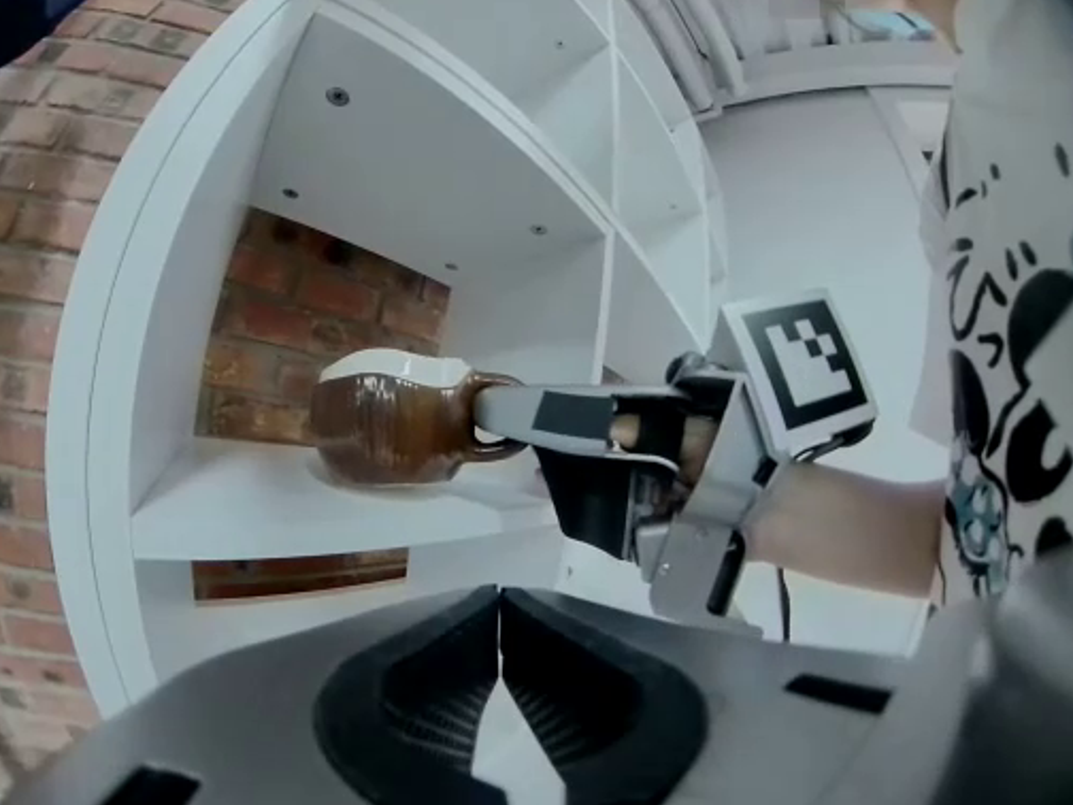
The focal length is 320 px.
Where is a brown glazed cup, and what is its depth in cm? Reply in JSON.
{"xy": [384, 416], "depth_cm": 15.2}
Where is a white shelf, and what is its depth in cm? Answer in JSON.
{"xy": [252, 507], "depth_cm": 12.1}
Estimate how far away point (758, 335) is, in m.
0.108
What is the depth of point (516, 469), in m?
0.289
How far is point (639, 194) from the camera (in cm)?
53.9
